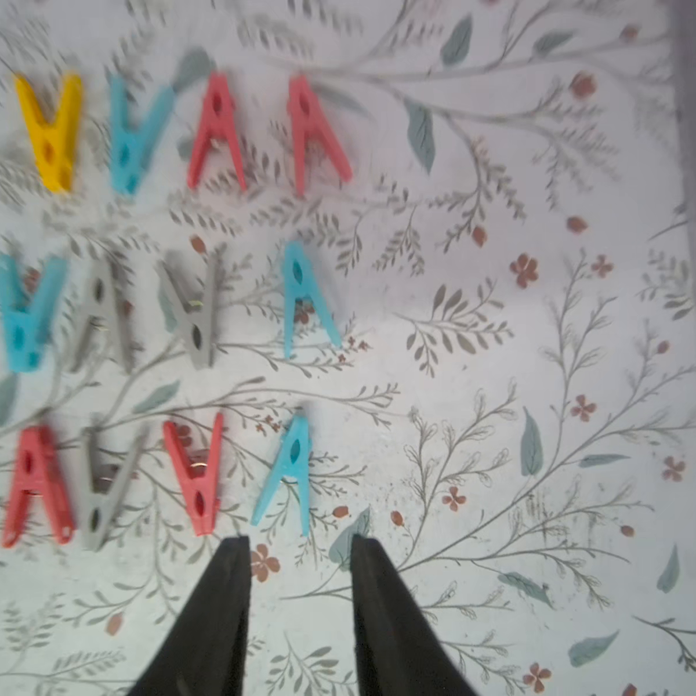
remaining TCP advance to the grey clothespin at pixel column 193, row 312: 118 mm
the teal A-shaped plastic clothespin at pixel column 293, row 460 lateral offset from jaws: 4 mm left
end effector to the teal A-shaped plastic clothespin at pixel column 293, row 460 axial: 95 mm
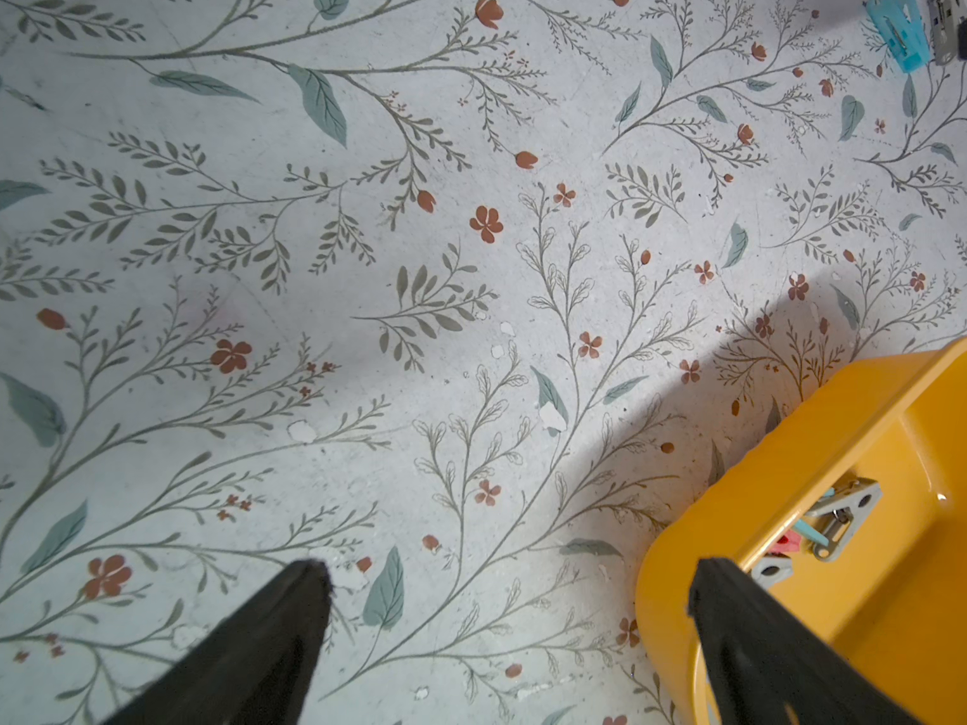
remaining TCP advance to the teal clothespin at pixel column 891, row 7: 293 mm
the teal clothespin at pixel column 891, row 7 lateral offset from jaws: 246 mm right
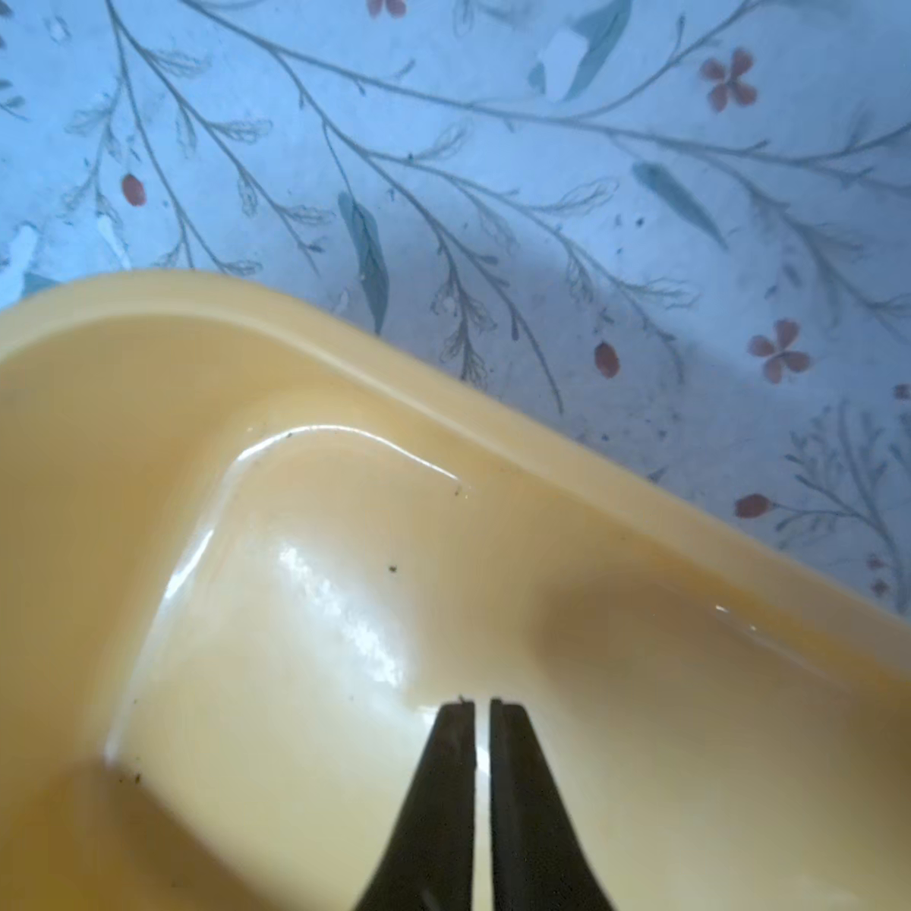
remaining TCP advance to the shallow yellow plastic storage box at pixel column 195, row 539: 45 mm
the shallow yellow plastic storage box lateral offset from jaws: 75 mm left
